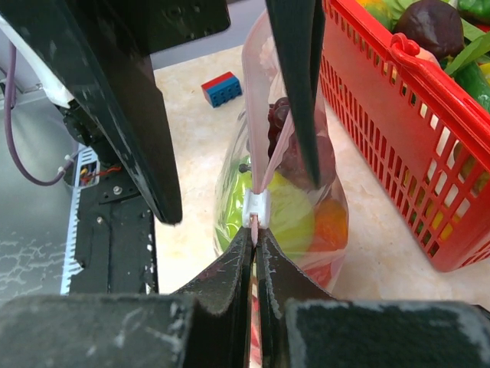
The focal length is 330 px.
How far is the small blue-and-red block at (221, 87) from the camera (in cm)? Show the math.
Actual size ~ 4.8 cm
Edge pixels: (216, 77), (228, 101)
Apparent size = sqrt((228 - 216)**2 + (101 - 77)**2) = 27 px
Distance = focal length * actual size / apparent size = 330 * 4.8 / 27 = 58.7 cm
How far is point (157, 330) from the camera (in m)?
0.031
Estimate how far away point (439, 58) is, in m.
0.360
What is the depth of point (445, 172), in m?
0.278
